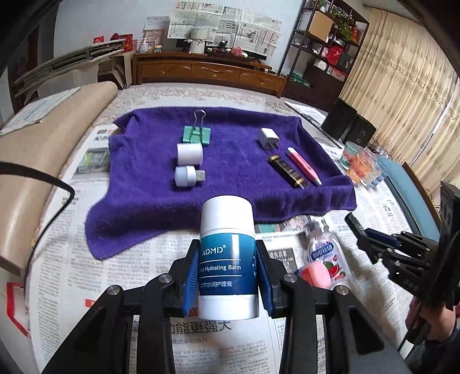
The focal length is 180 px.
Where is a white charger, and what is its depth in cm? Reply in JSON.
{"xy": [269, 139], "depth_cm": 27.7}
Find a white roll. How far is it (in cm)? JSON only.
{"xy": [190, 154], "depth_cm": 20.9}
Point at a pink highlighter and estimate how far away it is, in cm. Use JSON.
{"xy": [303, 164], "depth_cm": 27.1}
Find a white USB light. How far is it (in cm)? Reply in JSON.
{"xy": [188, 175], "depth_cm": 19.1}
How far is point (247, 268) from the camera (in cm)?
9.0
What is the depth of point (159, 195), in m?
0.189
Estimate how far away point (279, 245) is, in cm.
18.7
